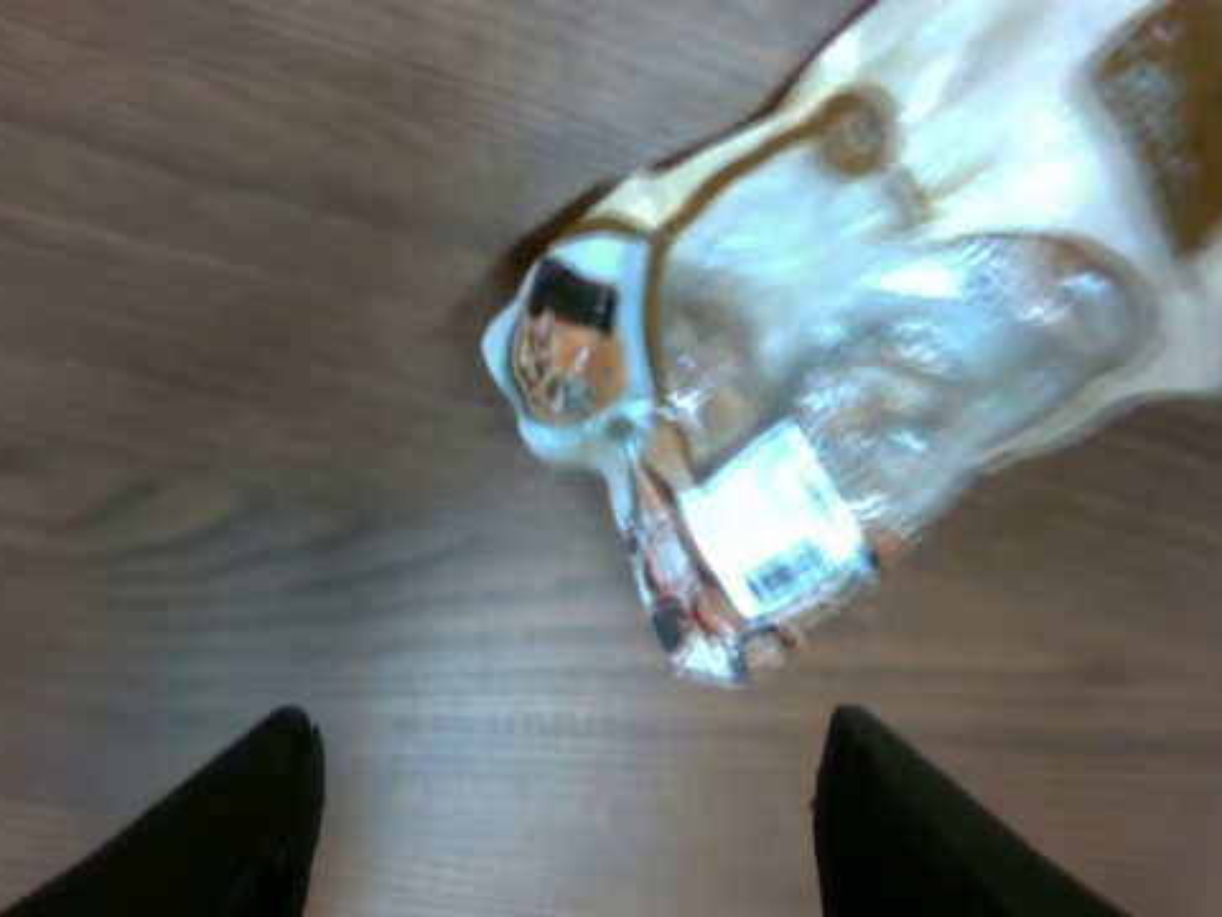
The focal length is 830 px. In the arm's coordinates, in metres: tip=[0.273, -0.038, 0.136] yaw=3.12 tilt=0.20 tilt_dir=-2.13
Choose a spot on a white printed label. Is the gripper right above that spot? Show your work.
White printed label: pixel (772, 526)
Going straight down, the gripper lands at: (500, 439)
Error right in the image ≈ 0.068 m
Error up in the image ≈ -0.016 m
Image right, in the arm's axes = (cos(yaw), sin(yaw)) = (cos(3.12), sin(3.12)) = (-1.000, 0.022)
Image up, in the arm's axes = (-sin(yaw), cos(yaw)) = (-0.022, -1.000)
Move = error right × image right + error up × image up = 0.068 × (-1.000, 0.022) + (-0.016) × (-0.022, -1.000) = (-0.068, 0.017) m
Target = tip + move = (0.273, -0.038) + (-0.068, 0.017) = (0.205, -0.021) m
Distance to move = √((-0.068)² + 0.017²) = 0.070 m
Lined up (within 0.02 m)? 0.070 ≥ 0.02, so no
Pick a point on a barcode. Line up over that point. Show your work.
Barcode: pixel (777, 582)
Going straight down, the gripper lands at: (500, 439)
Error right in the image ≈ 0.072 m
Error up in the image ≈ -0.031 m
Image right, in the arm's axes = (cos(yaw), sin(yaw)) = (cos(3.12), sin(3.12)) = (-1.000, 0.022)
Image up, in the arm's axes = (-sin(yaw), cos(yaw)) = (-0.022, -1.000)
Move = error right × image right + error up × image up = 0.072 × (-1.000, 0.022) + (-0.031) × (-0.022, -1.000) = (-0.071, 0.033) m
Target = tip + move = (0.273, -0.038) + (-0.071, 0.033) = (0.202, -0.005) m
Distance to move = √((-0.071)² + 0.033²) = 0.078 m
Lined up before moving (within 0.02 m)? 0.078 ≥ 0.02, so no
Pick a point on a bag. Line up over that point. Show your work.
Bag: pixel (994, 245)
Going straight down, the gripper lands at: (500, 439)
Error right in the image ≈ 0.125 m
Error up in the image ≈ 0.055 m
Image right, in the arm's axes = (cos(yaw), sin(yaw)) = (cos(3.12), sin(3.12)) = (-1.000, 0.022)
Image up, in the arm's axes = (-sin(yaw), cos(yaw)) = (-0.022, -1.000)
Move = error right × image right + error up × image up = 0.125 × (-1.000, 0.022) + 0.055 × (-0.022, -1.000) = (-0.126, -0.052) m
Target = tip + move = (0.273, -0.038) + (-0.126, -0.052) = (0.147, -0.090) m
Distance to move = √((-0.126)² + (-0.052)²) = 0.136 m
Lined up before moving (within 0.02 m)? 0.136 ≥ 0.02, so no
